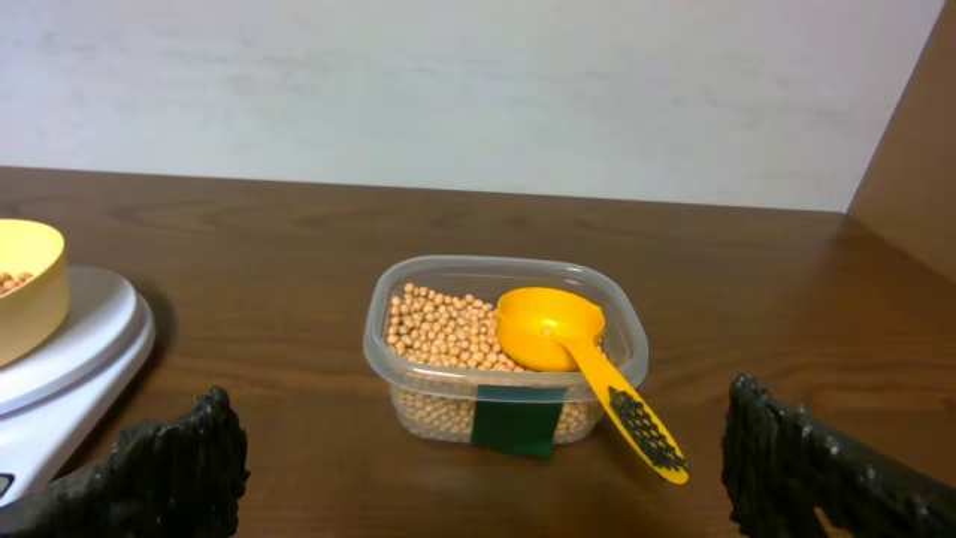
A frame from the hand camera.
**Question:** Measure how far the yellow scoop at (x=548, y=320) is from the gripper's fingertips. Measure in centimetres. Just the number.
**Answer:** 19

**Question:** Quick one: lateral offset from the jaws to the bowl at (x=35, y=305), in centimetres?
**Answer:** left 24

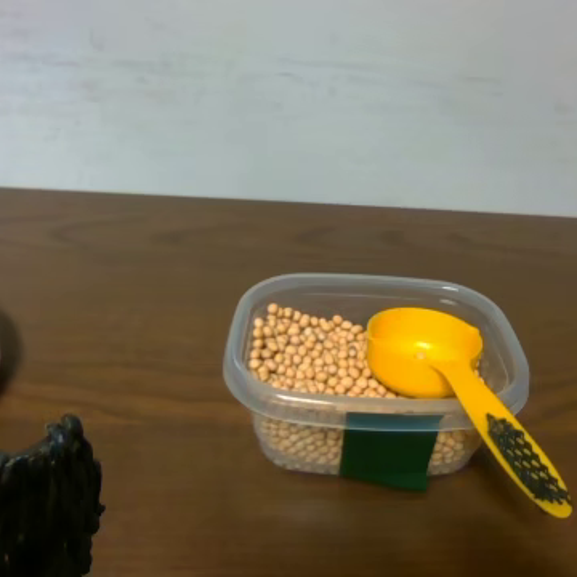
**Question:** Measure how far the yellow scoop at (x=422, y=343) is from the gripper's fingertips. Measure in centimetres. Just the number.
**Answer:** 20

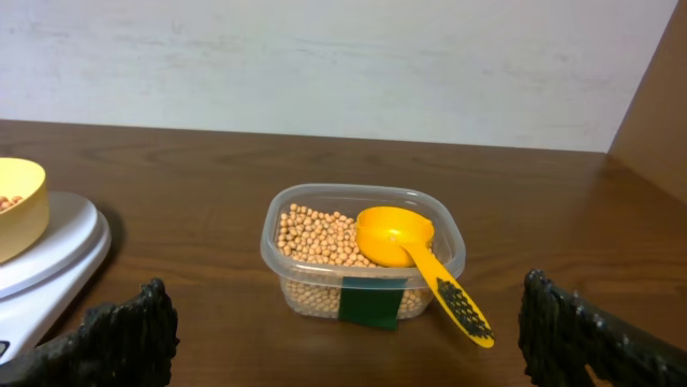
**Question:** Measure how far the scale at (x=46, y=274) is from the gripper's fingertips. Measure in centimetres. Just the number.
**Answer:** 29

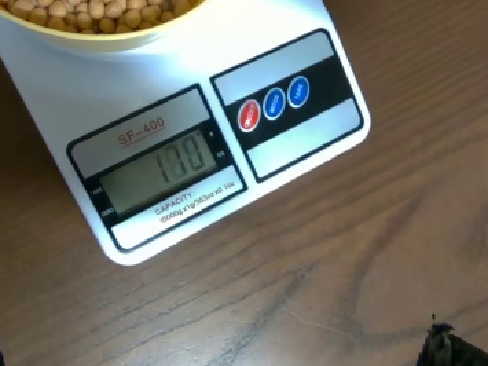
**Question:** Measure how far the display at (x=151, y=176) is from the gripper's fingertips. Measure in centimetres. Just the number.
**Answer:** 12

